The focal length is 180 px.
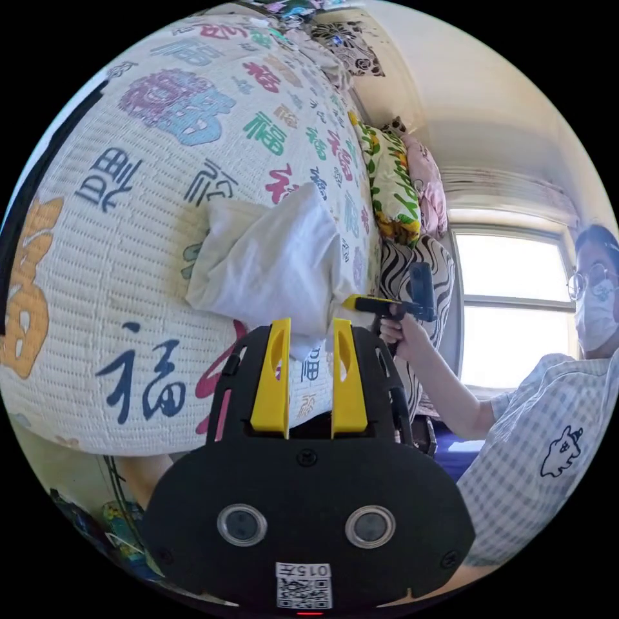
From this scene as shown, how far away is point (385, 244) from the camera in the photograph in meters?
1.103

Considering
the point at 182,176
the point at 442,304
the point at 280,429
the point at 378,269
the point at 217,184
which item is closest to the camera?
the point at 280,429

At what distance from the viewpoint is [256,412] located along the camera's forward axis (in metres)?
0.064

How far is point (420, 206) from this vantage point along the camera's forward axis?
0.970 m

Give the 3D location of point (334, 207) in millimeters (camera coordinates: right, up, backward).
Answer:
(57, 300, -454)

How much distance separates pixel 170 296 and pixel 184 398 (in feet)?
0.365

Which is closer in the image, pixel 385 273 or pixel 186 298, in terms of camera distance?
pixel 186 298

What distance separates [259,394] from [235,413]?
13 mm

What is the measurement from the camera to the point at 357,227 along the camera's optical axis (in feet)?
2.059

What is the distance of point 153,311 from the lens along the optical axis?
13.3 cm

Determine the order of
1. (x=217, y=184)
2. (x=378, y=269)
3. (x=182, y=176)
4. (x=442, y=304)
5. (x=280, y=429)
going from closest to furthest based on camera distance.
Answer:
(x=280, y=429), (x=182, y=176), (x=217, y=184), (x=442, y=304), (x=378, y=269)

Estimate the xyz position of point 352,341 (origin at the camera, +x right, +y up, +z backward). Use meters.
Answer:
(0.021, -0.014, -0.098)

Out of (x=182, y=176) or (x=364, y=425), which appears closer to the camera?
(x=364, y=425)

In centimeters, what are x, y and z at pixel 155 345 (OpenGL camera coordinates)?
(-15.6, -3.0, -13.5)

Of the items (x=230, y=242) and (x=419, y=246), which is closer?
(x=230, y=242)

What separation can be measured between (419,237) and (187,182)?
114.3 centimetres

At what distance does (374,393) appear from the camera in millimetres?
72

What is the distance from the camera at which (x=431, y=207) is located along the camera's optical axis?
957 mm

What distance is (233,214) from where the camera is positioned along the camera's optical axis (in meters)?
0.183

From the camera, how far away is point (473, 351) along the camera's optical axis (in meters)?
1.077

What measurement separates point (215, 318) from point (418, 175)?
4.583 feet

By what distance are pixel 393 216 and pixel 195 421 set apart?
1122 millimetres

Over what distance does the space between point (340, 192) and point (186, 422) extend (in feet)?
2.137
